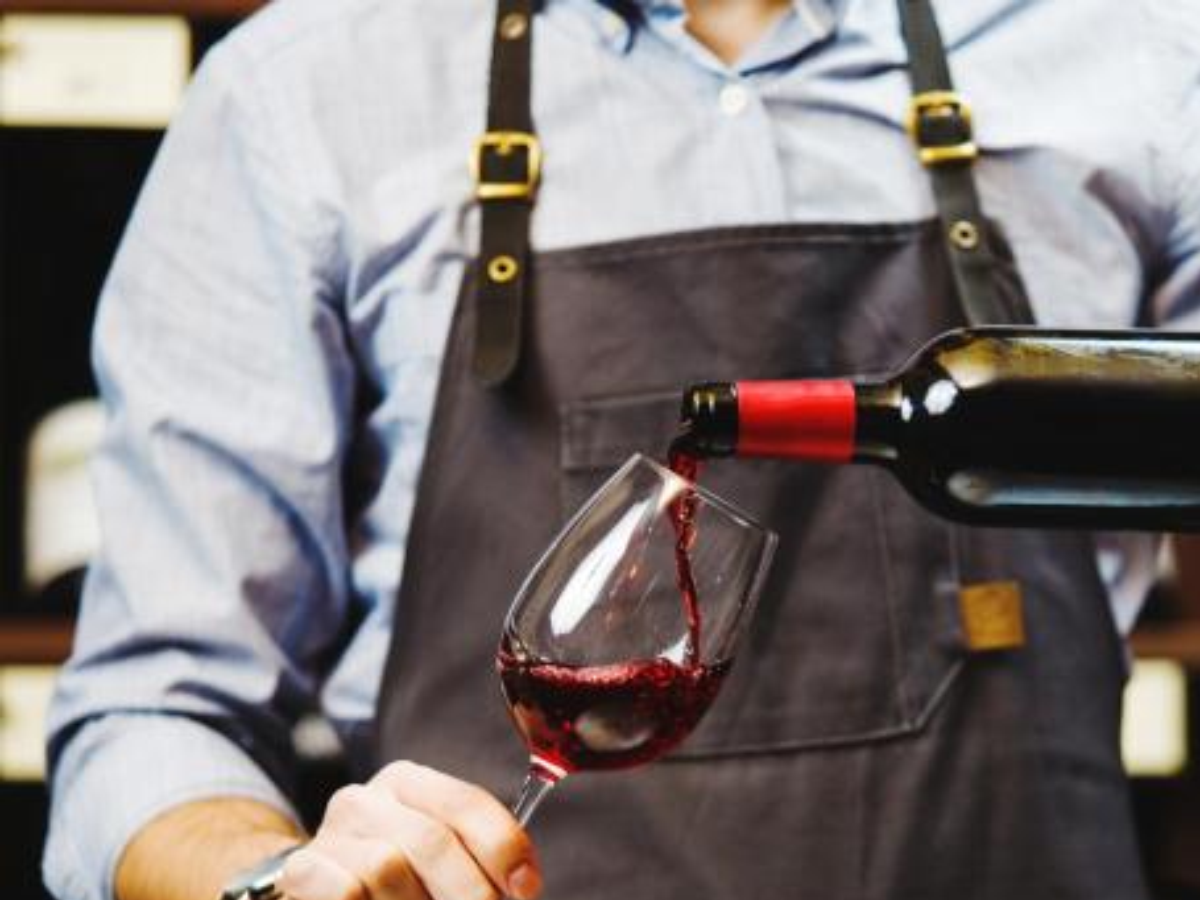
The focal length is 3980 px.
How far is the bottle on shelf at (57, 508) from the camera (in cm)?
247.0
